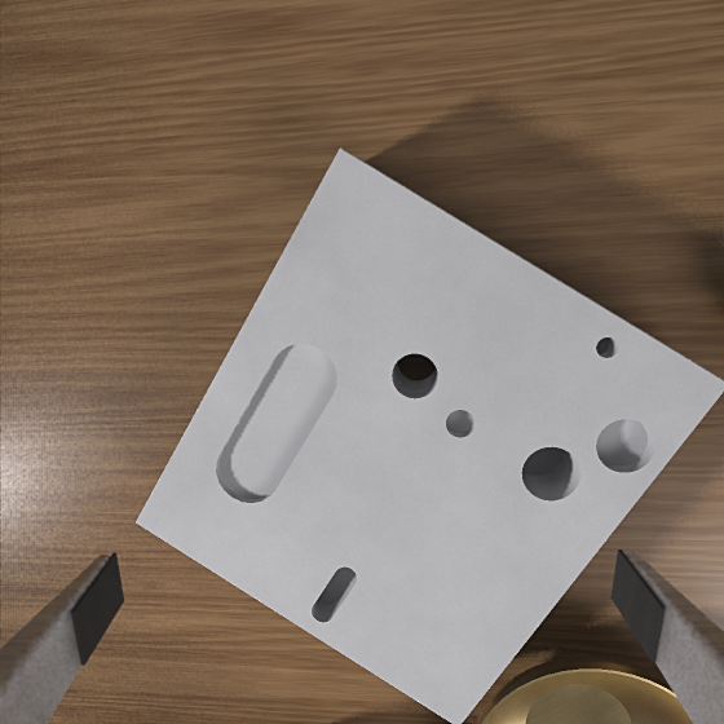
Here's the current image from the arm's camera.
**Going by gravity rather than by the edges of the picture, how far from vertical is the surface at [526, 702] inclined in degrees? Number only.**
69

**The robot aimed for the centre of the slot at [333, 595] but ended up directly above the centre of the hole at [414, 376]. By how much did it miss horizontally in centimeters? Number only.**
10.9

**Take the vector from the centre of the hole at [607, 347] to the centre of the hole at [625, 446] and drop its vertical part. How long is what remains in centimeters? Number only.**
4.1

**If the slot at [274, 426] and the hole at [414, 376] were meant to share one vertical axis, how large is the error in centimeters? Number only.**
6.6

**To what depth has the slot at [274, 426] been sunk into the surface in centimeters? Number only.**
0.4

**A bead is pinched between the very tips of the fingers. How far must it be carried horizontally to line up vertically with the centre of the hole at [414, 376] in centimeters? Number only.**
2.4

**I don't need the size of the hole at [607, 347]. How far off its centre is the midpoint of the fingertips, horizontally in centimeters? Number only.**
9.0

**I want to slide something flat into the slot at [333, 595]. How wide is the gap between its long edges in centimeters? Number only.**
1.0

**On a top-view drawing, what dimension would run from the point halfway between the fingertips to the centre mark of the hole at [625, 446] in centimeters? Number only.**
9.3

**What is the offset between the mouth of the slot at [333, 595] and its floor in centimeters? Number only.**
1.4

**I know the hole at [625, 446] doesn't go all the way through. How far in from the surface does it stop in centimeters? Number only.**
0.7

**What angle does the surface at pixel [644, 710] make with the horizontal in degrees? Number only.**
24

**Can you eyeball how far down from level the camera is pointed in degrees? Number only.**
78

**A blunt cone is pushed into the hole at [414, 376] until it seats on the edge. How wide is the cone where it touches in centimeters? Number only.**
1.9

